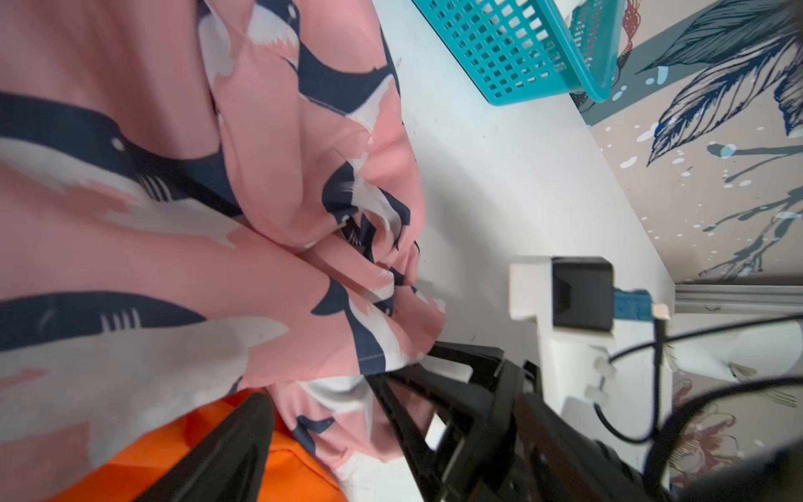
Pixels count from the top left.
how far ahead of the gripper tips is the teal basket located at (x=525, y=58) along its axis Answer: approximately 23.2 centimeters
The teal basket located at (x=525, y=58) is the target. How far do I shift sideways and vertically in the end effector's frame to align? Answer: right by 11.4 centimeters; up by 11.5 centimeters
